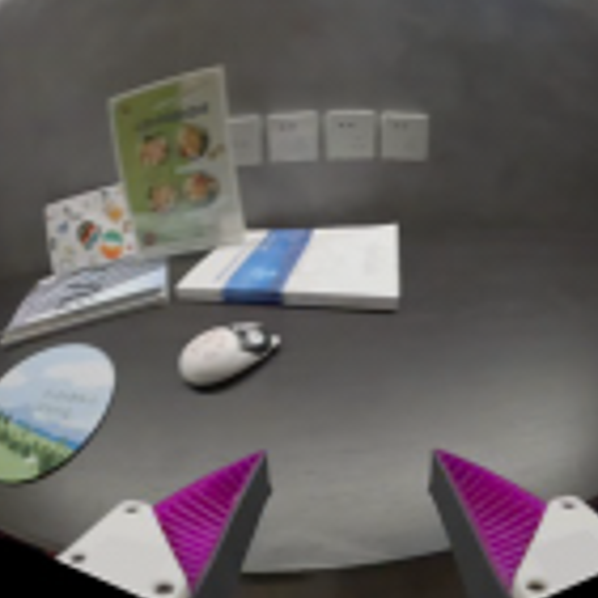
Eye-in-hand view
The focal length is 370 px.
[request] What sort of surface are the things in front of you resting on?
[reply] A dark grey tabletop
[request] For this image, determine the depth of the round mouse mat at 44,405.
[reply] Roughly 322mm.
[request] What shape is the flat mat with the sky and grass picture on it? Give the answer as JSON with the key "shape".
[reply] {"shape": "round"}
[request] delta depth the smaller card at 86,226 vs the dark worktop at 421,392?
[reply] Roughly 341mm.
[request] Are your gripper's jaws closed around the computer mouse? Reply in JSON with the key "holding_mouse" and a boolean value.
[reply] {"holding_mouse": false}
